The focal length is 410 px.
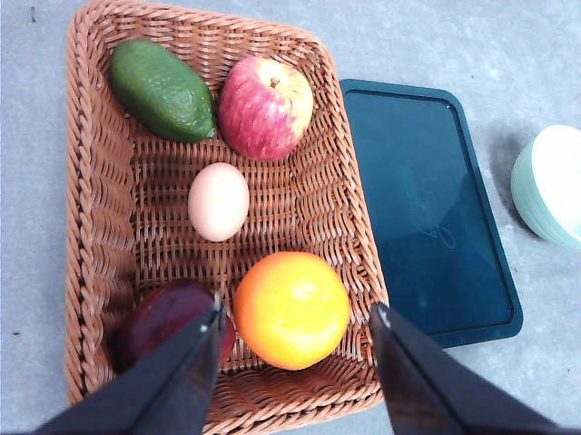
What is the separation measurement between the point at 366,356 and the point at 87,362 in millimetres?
171

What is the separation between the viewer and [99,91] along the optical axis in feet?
0.931

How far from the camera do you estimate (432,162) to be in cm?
43.5

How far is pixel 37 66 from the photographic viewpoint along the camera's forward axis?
322mm

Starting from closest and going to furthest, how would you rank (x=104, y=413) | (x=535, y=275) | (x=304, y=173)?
(x=104, y=413), (x=304, y=173), (x=535, y=275)

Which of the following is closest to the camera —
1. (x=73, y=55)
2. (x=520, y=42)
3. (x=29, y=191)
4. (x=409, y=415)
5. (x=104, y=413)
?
(x=104, y=413)

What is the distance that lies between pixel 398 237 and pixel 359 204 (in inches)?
3.68

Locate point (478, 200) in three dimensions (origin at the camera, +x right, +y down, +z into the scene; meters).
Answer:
(0.188, -0.017, 0.440)

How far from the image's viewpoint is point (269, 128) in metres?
0.298

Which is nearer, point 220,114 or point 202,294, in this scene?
point 202,294

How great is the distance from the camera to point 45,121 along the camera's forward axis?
0.310 meters

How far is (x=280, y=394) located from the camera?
25.7cm

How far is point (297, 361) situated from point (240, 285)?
61mm

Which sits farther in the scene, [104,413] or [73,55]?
[73,55]

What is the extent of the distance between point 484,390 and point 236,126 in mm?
258

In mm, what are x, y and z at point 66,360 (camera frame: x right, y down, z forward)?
(-121, 74, 214)

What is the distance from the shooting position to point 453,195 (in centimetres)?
43.0

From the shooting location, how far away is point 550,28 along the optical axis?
1.996 ft

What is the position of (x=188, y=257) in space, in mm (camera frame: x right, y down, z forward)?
(-84, 30, 304)

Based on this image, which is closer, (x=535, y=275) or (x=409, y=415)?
(x=409, y=415)

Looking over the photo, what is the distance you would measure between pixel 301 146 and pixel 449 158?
182 mm

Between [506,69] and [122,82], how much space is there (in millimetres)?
473

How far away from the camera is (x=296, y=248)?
341mm
